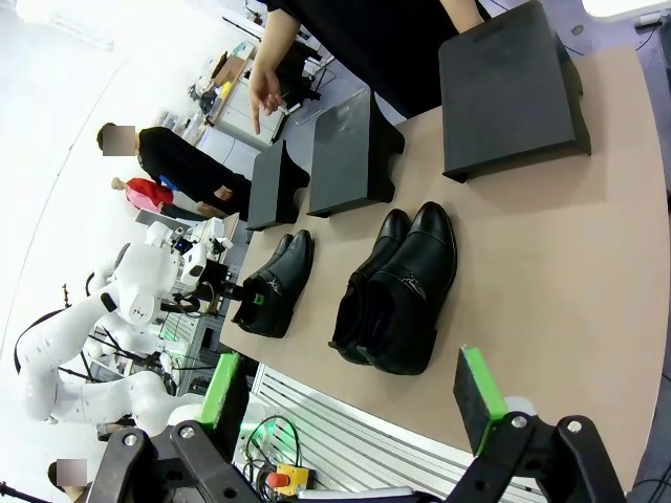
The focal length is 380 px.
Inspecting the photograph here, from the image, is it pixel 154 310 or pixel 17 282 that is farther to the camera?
pixel 17 282

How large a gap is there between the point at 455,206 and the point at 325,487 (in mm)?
665

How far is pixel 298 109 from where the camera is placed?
155.51 inches

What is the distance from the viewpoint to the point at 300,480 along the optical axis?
2.533 feet

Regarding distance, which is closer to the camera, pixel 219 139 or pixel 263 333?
pixel 263 333

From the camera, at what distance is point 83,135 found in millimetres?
3980

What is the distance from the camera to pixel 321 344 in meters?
0.743

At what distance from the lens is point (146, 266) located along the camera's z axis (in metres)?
0.709

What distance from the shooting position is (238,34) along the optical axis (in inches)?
176.36

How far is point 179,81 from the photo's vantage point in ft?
14.324

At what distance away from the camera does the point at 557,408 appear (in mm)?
344

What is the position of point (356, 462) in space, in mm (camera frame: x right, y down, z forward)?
(43, 428, 721)

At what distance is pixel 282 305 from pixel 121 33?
197.70 inches

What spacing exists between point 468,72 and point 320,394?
30.68 inches

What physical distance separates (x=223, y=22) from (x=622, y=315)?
5484mm

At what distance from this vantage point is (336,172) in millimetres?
787

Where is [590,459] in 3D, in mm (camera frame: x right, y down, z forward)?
(68, 54, 75)

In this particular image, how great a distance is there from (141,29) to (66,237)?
287.2 cm

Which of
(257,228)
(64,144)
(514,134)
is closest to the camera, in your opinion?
(514,134)

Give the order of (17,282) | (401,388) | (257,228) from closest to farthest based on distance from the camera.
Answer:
(401,388) < (257,228) < (17,282)

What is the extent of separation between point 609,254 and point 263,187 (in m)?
0.937

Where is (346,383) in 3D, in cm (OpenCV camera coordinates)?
(1.8, 21.6, 64.0)

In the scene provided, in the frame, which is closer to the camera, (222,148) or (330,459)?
(330,459)
